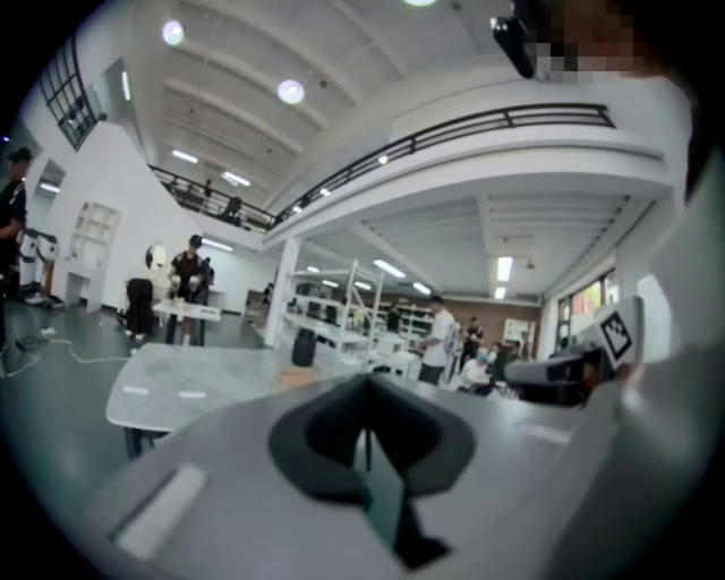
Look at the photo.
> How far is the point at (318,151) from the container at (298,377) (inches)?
Just about 214.0 inches.
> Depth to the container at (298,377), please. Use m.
Around 0.711 meters.
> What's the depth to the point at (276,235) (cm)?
Roughly 400.0 centimeters from the viewpoint.
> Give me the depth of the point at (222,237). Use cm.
The camera is 394.7 centimeters from the point at (222,237).
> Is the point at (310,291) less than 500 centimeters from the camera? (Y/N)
Y
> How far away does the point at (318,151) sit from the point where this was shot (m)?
I'd estimate 3.891 meters.
